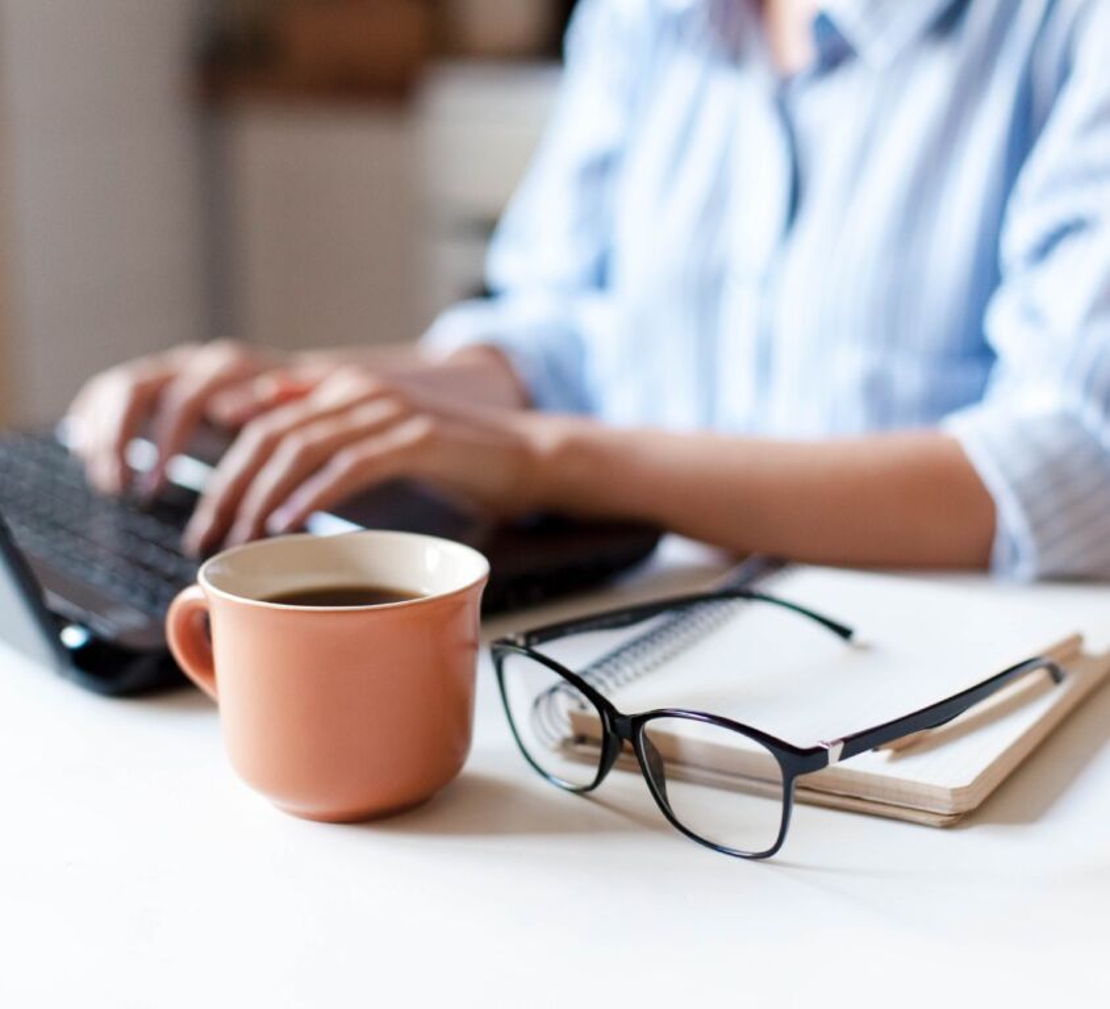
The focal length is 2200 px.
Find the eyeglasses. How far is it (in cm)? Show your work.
Location: (684, 734)
Edge pixels: (506, 711), (1059, 679)
Apparent size = sqrt((1059 - 506)^2 + (711 - 679)^2) = 554 px
Physical size: about 16.9 cm
Depth = focal length * physical size / apparent size = 2200 * 16.9 / 554 = 67.1 cm
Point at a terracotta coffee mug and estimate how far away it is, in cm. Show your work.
Location: (338, 668)
Edge pixels: (170, 611), (472, 713)
Apparent size = sqrt((472 - 170)^2 + (713 - 611)^2) = 319 px
Physical size: about 9.4 cm
Depth = focal length * physical size / apparent size = 2200 * 9.4 / 319 = 64.8 cm
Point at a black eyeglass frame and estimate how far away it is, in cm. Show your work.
Location: (775, 745)
Edge pixels: (499, 689), (1059, 682)
Apparent size = sqrt((1059 - 499)^2 + (689 - 682)^2) = 560 px
Physical size: about 16.8 cm
Depth = focal length * physical size / apparent size = 2200 * 16.8 / 560 = 66.0 cm
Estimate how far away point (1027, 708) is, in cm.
70.4
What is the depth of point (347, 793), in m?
0.65
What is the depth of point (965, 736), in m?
0.68
